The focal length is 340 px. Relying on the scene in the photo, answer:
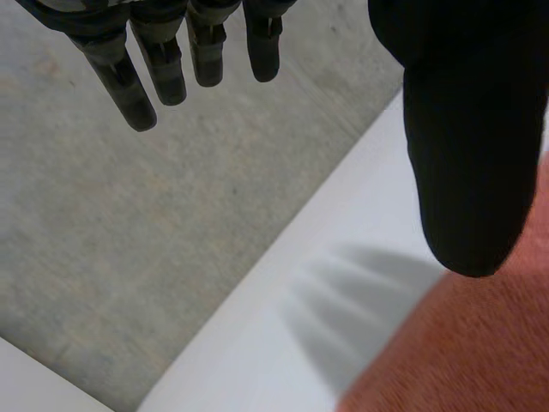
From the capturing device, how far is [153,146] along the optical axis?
21.28 inches

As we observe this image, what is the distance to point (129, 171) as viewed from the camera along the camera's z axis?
53.9cm

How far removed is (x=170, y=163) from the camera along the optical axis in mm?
552

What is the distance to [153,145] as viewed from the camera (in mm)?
540

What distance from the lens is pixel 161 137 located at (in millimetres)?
541
